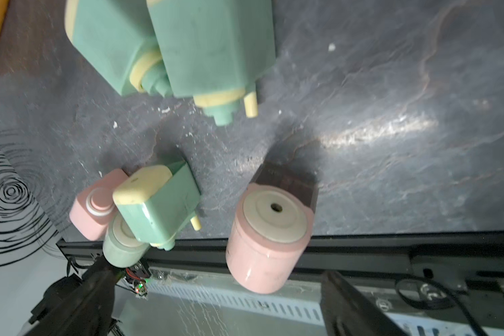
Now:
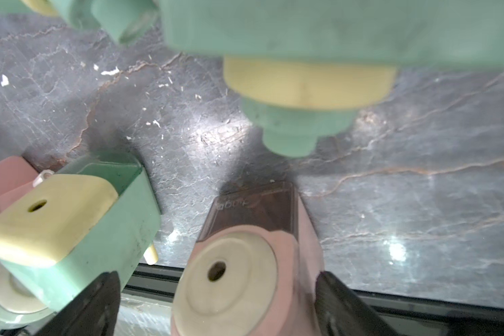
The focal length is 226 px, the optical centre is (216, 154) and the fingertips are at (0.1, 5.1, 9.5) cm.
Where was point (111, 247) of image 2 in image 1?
[169, 202]
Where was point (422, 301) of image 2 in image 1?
[381, 236]
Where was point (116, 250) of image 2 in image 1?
[172, 205]
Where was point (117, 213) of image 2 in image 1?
[172, 184]
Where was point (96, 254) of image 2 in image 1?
[162, 203]
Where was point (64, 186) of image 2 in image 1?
[145, 171]
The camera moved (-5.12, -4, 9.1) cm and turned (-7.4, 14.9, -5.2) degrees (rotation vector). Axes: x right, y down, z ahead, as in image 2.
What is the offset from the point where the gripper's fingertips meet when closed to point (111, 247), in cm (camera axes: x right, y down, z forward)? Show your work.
Match in image 1: (169, 202)
Lens distortion: small
With the camera's turn undone = (169, 202) rotated by (7.4, -14.9, 5.2) degrees = (101, 168)
Disparity in y = 168 - 247 = -79 px
Pixels from centre = 168 - 154 = 14 px
Depth = (focal length × move down - pixels from centre × move ahead) / disparity = (226 × (-4) - 14 × 9.1) / (-79) = (-904 - 127.4) / (-79) = -1031.4 / (-79) = 13.1 cm
Right of the camera ≈ -6.0 cm
Down from the camera ≈ 5.0 cm
From the fingertips = (right, down, depth) - fingertips = (-6.0, 5.0, 13.1) - (0.1, 5.1, 9.5) = (-6.1, -0.1, 3.6) cm
Would closing now pinch that exact spot? no
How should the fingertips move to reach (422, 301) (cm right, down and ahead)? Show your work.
Match in image 1: (381, 236)
Lens distortion: small
With the camera's turn undone = (381, 236) rotated by (7.4, -14.9, 5.2) degrees = (295, 206)
Disparity in x = 295 - 422 = -127 px
Pixels from centre = 295 - 216 = 79 px
Depth = (focal length × move right - pixels from centre × move ahead) / disparity = (226 × (-5.12) - 79 × 9.1) / (-127) = (-1157.12 - 718.9) / (-127) = -1876.02 / (-127) = 14.8 cm
Right of the camera ≈ 13.6 cm
Down from the camera ≈ 9.0 cm
From the fingertips = (right, down, depth) - fingertips = (13.6, 9.0, 14.8) - (0.1, 5.1, 9.5) = (13.5, 3.9, 5.3) cm
Would closing now pinch that exact spot? no
